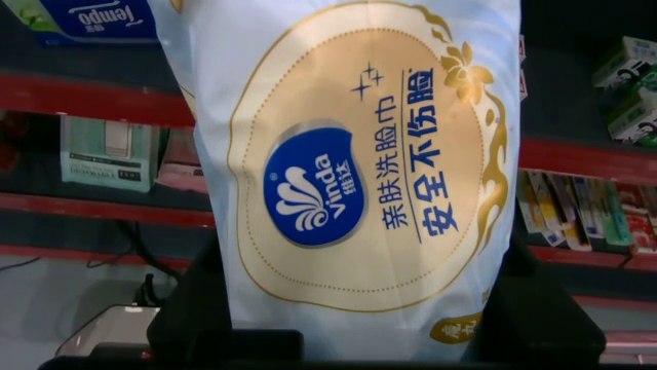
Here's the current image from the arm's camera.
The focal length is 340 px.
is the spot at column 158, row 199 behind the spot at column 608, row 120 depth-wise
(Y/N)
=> Y
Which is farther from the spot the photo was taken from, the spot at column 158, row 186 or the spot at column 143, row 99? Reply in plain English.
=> I'd go with the spot at column 158, row 186.
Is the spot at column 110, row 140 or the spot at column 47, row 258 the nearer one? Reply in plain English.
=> That would be the spot at column 110, row 140.
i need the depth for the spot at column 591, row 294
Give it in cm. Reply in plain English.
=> Close to 108.0 cm.
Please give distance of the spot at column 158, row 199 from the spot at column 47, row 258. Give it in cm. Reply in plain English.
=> Best guess: 65.6 cm.
